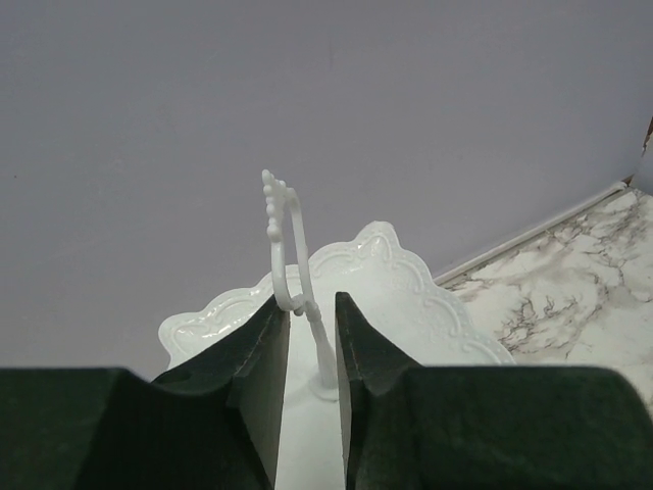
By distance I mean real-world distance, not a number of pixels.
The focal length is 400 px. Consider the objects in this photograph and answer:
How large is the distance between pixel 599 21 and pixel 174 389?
0.605 metres

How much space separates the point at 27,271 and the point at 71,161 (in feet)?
0.333

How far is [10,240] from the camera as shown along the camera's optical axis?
0.299 metres

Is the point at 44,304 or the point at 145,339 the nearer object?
the point at 44,304

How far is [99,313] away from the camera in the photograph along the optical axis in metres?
0.369

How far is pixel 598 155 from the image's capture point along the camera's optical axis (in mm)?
609

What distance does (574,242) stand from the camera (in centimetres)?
58.0

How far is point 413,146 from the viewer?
432mm

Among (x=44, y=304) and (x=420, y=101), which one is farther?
(x=420, y=101)

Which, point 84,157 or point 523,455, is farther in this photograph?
point 84,157

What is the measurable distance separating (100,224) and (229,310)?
17.3 centimetres

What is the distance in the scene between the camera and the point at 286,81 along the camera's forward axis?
1.085ft

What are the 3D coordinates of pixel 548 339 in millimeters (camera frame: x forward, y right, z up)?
(473, 261, -107)

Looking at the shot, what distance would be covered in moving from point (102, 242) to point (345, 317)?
11.58 inches

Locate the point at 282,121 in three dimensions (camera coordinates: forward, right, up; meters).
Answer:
(0.348, -0.042, 0.112)

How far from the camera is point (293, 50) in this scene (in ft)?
1.050

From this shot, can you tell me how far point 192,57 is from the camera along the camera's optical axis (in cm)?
29.0

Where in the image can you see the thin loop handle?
[277,256]
